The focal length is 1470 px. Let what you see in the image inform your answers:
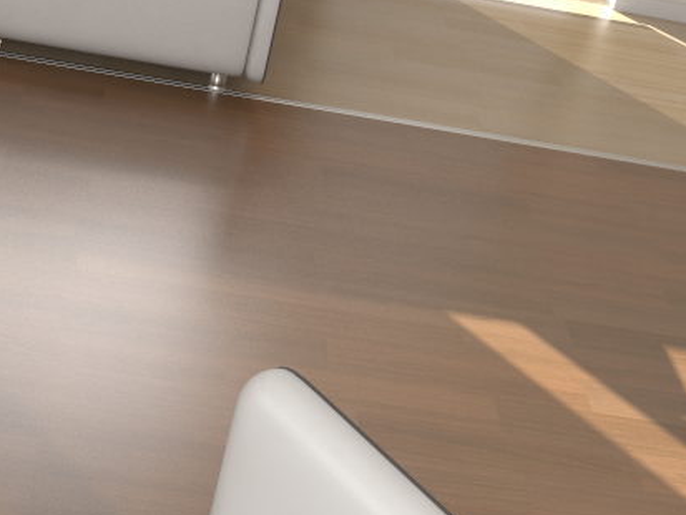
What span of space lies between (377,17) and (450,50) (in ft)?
0.87

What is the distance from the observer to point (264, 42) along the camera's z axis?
140 inches

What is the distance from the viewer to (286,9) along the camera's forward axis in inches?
170

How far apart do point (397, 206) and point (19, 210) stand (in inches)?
34.5

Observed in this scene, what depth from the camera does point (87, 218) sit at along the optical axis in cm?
299

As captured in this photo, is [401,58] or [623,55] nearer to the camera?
[401,58]

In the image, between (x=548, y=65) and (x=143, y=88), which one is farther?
(x=548, y=65)

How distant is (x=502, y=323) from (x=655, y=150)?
117 centimetres

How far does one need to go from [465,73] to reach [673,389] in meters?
1.47

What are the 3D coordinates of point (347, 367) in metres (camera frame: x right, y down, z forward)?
(0.01, 0.20, 2.75)

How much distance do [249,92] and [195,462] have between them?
1.52 metres

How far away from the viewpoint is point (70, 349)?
259 cm

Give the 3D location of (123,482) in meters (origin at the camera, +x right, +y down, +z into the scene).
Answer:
(-0.34, 0.35, 2.32)

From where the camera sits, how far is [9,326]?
8.54 feet

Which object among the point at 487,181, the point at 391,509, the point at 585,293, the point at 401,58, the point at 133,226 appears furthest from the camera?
the point at 401,58

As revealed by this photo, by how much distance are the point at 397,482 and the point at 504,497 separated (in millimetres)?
1174

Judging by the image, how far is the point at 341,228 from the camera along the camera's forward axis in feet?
10.5

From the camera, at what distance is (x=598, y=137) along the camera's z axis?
13.0 feet

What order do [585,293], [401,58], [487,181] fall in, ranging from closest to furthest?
[585,293] → [487,181] → [401,58]

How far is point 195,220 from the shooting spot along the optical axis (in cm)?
309

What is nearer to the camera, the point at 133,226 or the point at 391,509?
the point at 391,509

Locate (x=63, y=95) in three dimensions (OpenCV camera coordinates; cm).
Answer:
(-67, -39, 347)

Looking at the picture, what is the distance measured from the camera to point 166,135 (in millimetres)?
3405
